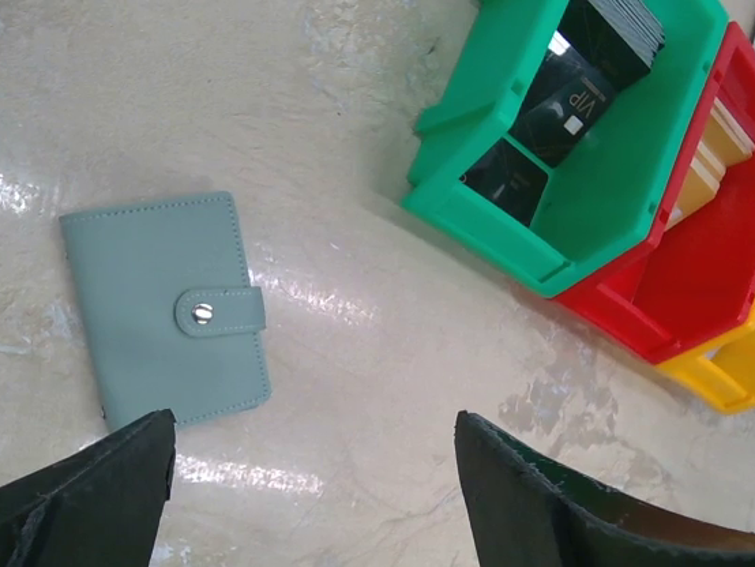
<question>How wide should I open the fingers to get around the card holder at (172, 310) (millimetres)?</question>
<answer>Roughly 79 mm</answer>
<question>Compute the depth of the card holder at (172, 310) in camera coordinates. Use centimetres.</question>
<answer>Roughly 24.0 cm</answer>
